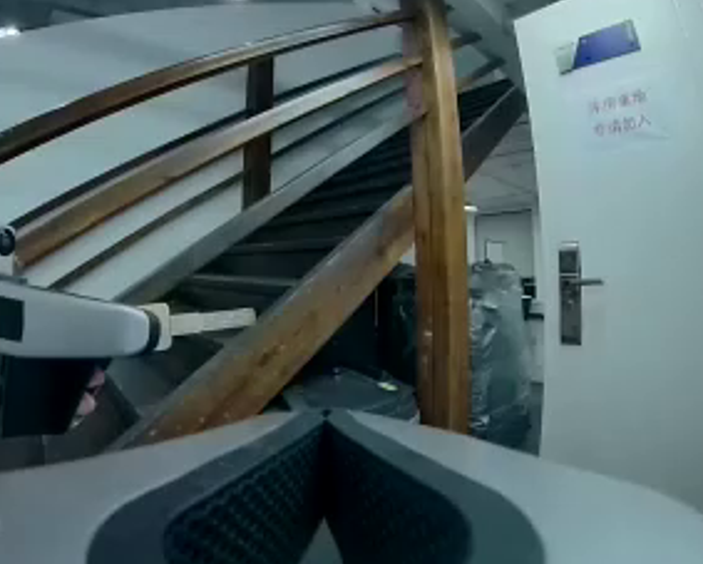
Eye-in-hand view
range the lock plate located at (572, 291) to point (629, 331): 22.9 cm
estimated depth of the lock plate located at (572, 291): 119.1 cm
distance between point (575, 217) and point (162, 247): 214.6 cm
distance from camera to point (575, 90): 110.3 cm
